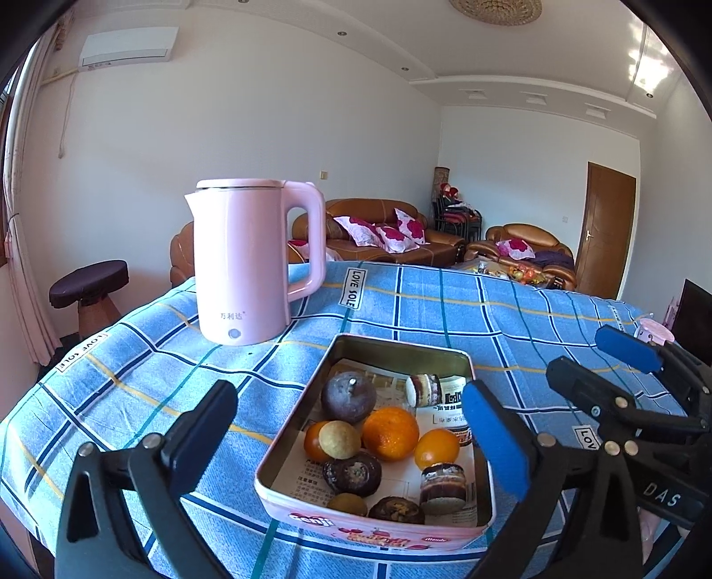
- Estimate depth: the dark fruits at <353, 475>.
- approximately 0.16 metres
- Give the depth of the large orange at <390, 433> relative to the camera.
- approximately 0.19 metres
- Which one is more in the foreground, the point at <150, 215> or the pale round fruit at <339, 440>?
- the pale round fruit at <339, 440>
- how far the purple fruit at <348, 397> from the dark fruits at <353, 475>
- approximately 0.07 metres
